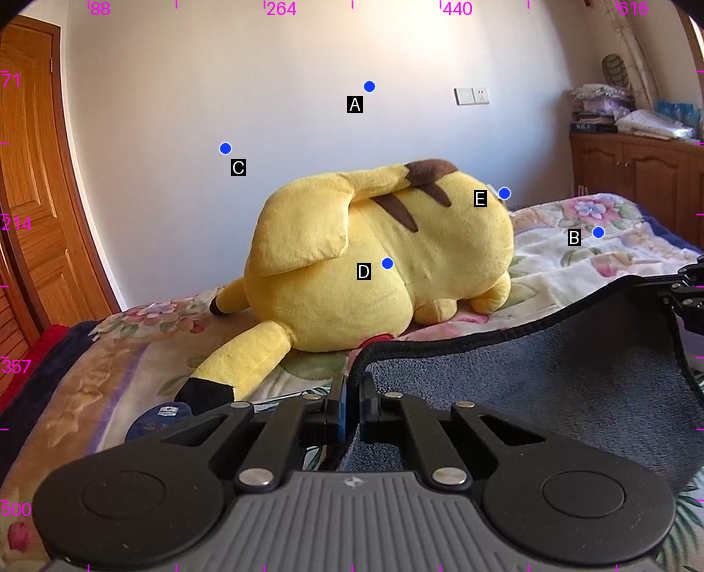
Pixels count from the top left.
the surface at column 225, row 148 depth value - 120.7 centimeters
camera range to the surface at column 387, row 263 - 40.1 centimeters
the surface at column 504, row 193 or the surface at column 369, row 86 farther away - the surface at column 504, row 193
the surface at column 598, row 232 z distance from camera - 59.1 centimeters
